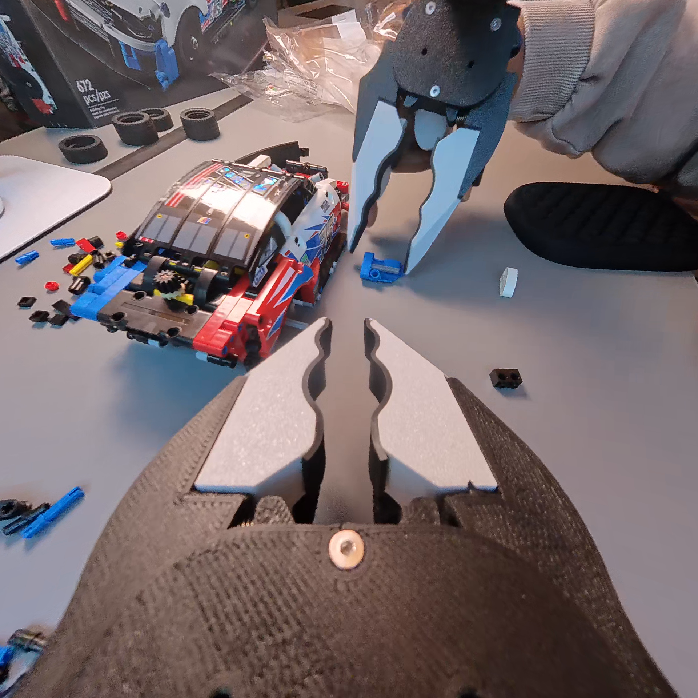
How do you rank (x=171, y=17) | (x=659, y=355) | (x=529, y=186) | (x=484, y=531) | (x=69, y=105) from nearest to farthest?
1. (x=484, y=531)
2. (x=659, y=355)
3. (x=529, y=186)
4. (x=69, y=105)
5. (x=171, y=17)

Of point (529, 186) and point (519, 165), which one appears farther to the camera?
point (519, 165)

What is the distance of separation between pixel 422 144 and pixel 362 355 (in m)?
0.174

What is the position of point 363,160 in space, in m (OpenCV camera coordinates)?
(0.011, -0.140, 0.217)

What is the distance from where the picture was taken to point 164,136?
1.259 feet

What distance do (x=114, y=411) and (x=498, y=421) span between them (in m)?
0.202

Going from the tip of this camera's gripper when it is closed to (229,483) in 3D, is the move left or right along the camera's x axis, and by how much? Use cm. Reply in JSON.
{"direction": "left", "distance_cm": 2.6}

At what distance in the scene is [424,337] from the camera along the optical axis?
0.708 feet

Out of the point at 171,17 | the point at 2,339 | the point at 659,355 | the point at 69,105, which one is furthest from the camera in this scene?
the point at 171,17

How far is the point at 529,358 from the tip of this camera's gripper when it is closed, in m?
0.143

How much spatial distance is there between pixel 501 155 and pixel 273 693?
526 millimetres

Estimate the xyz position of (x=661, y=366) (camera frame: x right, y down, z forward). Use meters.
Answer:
(0.225, 0.012, 0.211)

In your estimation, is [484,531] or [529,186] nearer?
[484,531]

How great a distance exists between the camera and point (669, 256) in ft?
0.866

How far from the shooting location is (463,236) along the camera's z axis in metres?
0.290

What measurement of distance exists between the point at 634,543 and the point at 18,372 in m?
0.361

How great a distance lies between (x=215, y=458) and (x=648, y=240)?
1.248ft

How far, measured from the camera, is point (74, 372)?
0.185m

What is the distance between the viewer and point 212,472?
67mm

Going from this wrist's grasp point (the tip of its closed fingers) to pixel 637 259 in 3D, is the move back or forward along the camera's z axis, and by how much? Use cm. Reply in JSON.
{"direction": "forward", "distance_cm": 11.1}

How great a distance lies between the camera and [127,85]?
0.391 metres

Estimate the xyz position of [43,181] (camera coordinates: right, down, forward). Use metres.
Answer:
(-0.314, -0.172, 0.301)

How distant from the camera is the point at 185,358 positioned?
196 mm

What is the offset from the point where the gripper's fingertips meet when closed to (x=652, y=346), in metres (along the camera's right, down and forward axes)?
(0.229, 0.013, 0.068)

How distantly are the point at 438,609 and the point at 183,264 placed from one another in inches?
7.29

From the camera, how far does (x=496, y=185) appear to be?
353 mm

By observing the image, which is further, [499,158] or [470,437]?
[499,158]
